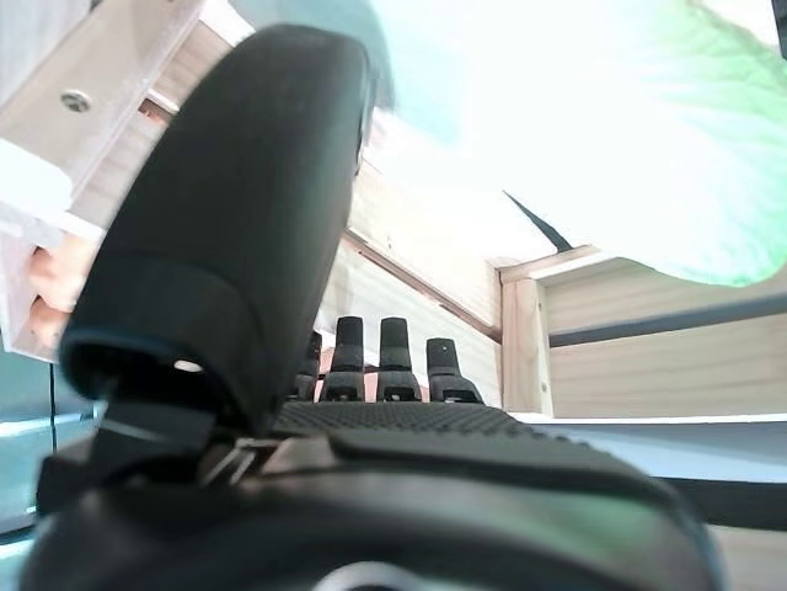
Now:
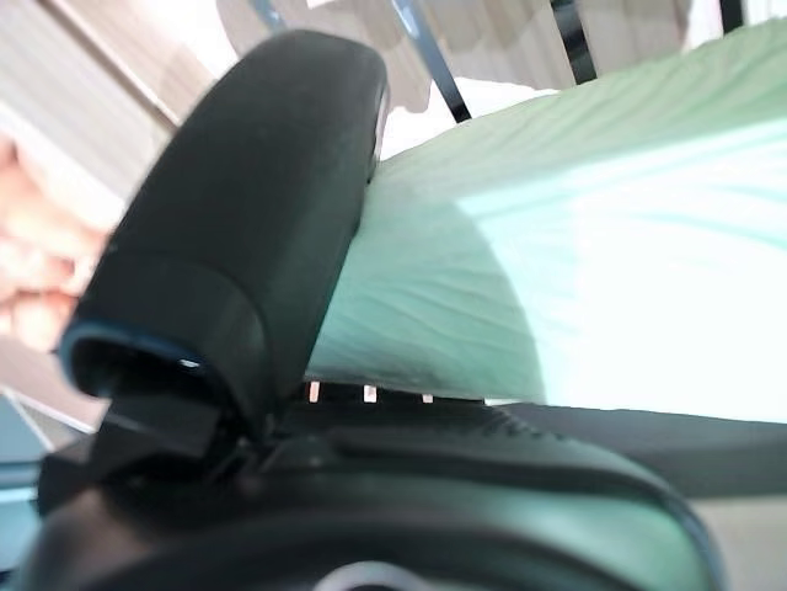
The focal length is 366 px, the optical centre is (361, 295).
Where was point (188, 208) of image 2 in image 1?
on the gripper
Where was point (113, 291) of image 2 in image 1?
on the gripper
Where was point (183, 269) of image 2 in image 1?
on the gripper
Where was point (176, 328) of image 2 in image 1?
on the gripper
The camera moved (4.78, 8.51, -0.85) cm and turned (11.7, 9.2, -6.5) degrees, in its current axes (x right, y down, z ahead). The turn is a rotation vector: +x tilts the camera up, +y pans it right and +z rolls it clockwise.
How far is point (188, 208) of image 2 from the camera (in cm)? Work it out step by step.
Same point in image 1: it moves with the camera, so can't triangulate
Depth ≈ 5.5 cm
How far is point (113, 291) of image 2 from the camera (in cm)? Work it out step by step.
Same point in image 1: it moves with the camera, so can't triangulate
Depth ≈ 5.0 cm
